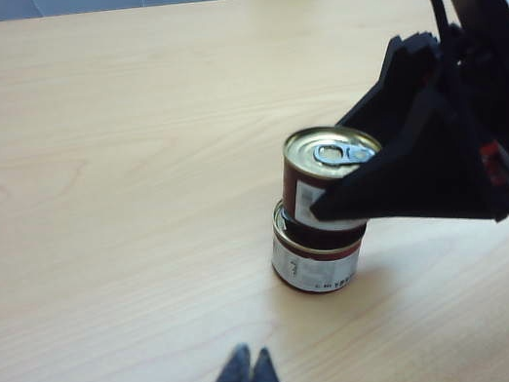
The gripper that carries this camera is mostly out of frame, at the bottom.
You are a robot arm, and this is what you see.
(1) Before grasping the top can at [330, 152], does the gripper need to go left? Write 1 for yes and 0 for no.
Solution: 0
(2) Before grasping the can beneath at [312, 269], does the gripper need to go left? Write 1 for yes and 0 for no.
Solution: 0
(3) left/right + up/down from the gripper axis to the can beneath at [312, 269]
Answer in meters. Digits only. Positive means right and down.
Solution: (0.017, 0.080)
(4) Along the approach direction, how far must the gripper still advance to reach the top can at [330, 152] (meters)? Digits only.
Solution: 0.149
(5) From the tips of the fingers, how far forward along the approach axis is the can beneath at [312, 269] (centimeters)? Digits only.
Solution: 12.8
